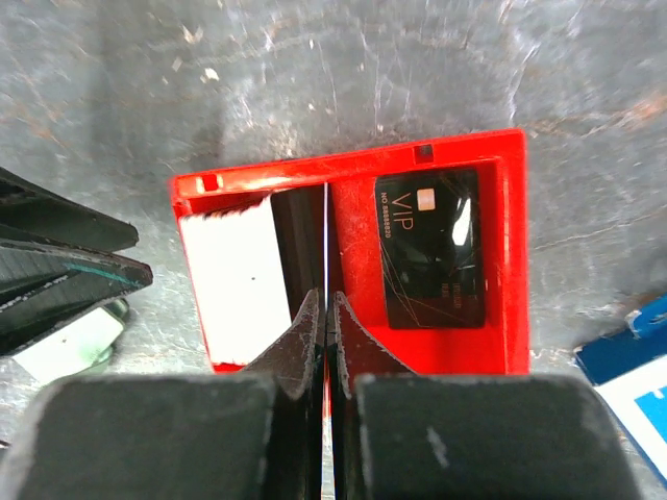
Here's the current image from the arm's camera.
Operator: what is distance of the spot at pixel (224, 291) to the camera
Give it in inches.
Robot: 8.5 in
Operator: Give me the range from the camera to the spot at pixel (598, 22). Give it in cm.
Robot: 19.1 cm
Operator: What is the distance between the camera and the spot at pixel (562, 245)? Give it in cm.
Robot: 22.1 cm
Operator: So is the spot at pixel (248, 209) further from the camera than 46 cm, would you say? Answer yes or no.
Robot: no
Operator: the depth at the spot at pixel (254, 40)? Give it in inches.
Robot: 9.0 in
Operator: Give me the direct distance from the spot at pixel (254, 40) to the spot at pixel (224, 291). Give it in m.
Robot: 0.142 m
